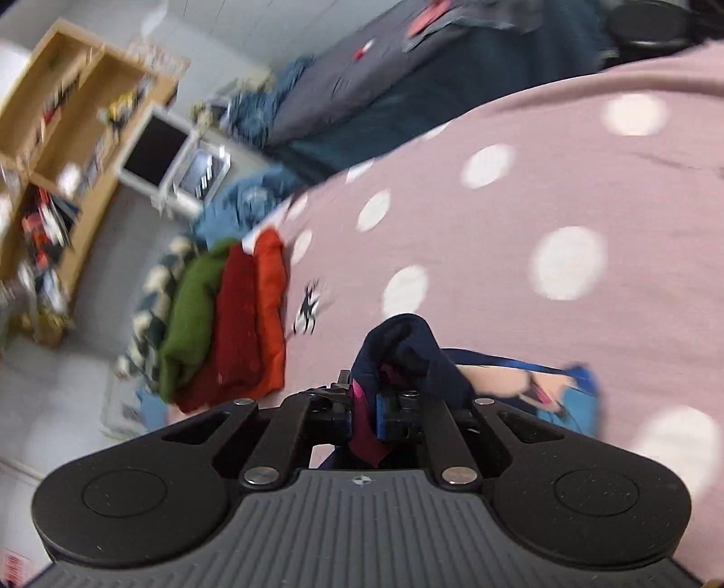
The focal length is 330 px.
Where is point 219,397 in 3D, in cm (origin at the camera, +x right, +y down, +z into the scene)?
(-23.3, 17.0, 50.3)

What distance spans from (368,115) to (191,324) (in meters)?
1.057

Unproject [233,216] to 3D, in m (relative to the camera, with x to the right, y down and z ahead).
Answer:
(-0.362, -0.220, 0.888)

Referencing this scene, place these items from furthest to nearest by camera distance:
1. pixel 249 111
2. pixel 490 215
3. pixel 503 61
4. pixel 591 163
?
pixel 249 111
pixel 503 61
pixel 490 215
pixel 591 163

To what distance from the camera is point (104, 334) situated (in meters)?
1.237

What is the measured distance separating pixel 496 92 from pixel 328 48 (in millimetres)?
1537

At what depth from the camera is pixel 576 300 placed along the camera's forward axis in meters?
0.237

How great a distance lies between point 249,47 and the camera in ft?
6.358

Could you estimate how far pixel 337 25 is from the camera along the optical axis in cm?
151.7

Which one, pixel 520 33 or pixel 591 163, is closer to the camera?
pixel 591 163

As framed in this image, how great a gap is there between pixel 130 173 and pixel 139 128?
211 millimetres

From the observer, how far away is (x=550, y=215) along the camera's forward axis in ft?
0.929

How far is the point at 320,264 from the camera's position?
576 millimetres

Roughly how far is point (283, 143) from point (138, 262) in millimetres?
953

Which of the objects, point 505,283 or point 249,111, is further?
point 249,111

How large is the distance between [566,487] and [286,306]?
58.5cm

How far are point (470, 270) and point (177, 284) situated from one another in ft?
1.478

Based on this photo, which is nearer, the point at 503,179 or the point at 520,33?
the point at 503,179

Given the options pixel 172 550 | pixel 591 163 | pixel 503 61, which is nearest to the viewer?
pixel 172 550

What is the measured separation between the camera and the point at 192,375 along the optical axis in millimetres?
489

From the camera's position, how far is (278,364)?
1.705 ft

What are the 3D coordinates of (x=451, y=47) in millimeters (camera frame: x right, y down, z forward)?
(232, -636, 678)

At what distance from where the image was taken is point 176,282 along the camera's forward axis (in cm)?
50.2
